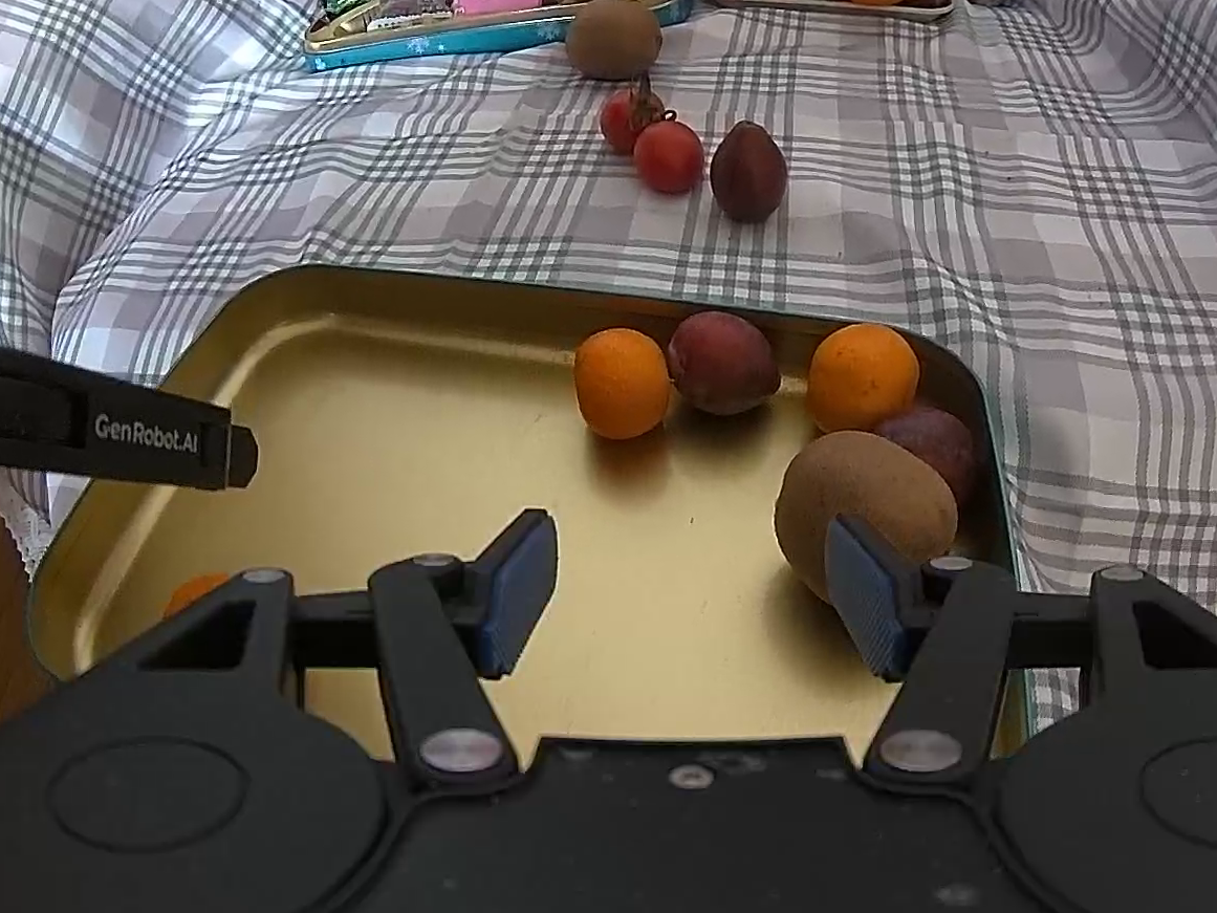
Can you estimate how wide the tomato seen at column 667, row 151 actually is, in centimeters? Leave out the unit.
3.4
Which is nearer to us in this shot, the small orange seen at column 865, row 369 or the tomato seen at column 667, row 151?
small orange
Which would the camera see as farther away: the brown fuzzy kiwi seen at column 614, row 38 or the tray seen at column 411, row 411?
brown fuzzy kiwi
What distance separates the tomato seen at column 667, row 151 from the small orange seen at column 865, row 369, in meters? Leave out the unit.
0.159
